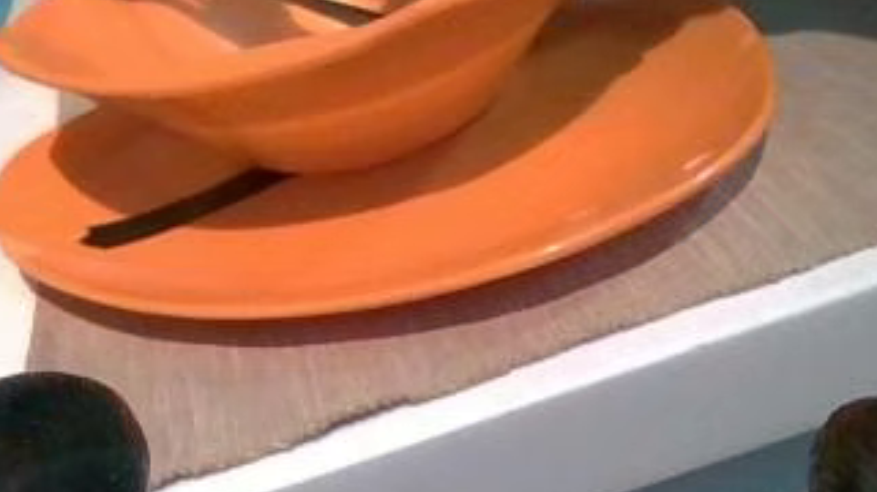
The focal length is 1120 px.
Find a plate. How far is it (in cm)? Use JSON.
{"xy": [637, 99], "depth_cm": 31.0}
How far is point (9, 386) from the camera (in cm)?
9.0
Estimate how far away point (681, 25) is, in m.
0.333
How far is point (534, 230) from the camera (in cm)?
26.1
